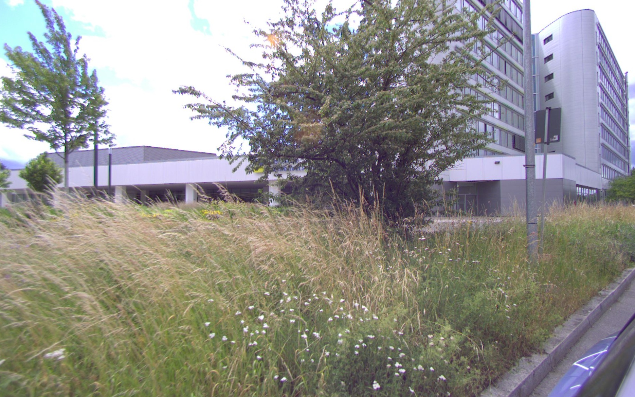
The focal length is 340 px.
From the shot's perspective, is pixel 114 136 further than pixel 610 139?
No

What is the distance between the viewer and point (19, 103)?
902 cm

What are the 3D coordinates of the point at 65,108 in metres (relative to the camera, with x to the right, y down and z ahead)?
(-7.75, -2.67, 10.27)

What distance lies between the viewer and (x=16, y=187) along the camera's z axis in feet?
139

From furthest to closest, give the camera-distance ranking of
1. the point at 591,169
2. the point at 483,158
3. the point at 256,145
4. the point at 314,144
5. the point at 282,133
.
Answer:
1. the point at 591,169
2. the point at 483,158
3. the point at 256,145
4. the point at 282,133
5. the point at 314,144

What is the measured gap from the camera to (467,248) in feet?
20.5

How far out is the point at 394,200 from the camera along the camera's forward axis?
317 inches

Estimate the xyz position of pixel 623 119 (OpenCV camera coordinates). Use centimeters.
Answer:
(6663, -1663, 7410)

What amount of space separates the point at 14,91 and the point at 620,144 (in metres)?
92.7

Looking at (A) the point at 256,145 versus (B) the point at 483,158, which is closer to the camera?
(A) the point at 256,145

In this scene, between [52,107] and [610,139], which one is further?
[610,139]

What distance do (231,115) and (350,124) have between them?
2298 mm

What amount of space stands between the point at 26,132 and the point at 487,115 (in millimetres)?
44300

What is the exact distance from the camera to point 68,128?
10.3 meters

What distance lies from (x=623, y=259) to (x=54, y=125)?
15.1 m

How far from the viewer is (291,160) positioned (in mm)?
6483

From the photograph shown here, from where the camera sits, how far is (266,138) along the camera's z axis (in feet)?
22.3

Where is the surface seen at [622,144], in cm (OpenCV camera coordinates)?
(6504, -1099, 7251)

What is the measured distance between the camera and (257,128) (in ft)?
22.0

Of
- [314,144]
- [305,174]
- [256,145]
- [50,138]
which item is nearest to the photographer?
[314,144]

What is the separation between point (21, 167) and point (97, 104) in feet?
94.2

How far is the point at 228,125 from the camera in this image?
7.78 metres

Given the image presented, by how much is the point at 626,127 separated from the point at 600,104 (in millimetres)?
33224
